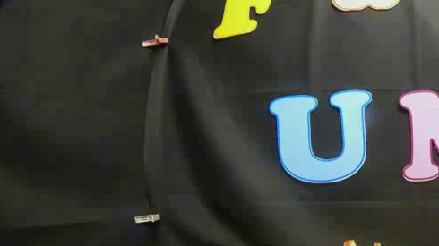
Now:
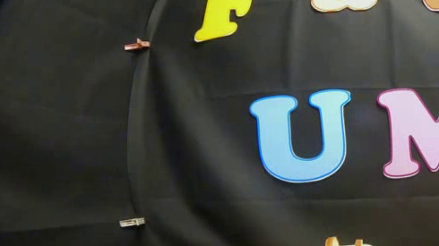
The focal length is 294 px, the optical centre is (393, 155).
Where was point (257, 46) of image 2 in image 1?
[277, 45]
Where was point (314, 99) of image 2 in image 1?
[334, 99]
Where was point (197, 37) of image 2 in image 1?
[216, 34]
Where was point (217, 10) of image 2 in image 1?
[236, 7]
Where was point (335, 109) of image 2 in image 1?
[356, 110]
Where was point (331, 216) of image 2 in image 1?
[349, 219]
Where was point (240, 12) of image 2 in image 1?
[260, 9]
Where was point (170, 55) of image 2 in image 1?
[188, 52]
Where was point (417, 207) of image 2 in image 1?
[436, 211]
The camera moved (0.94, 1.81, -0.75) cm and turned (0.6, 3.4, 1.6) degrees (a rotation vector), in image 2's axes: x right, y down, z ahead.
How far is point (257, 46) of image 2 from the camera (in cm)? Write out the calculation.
In image 1: (277, 45)
Lens distortion: too large to triangulate
Depth by eye ≈ 82.1 cm
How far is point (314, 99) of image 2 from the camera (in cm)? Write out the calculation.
In image 1: (334, 99)
Lens distortion: too large to triangulate
Depth by eye ≈ 83.5 cm
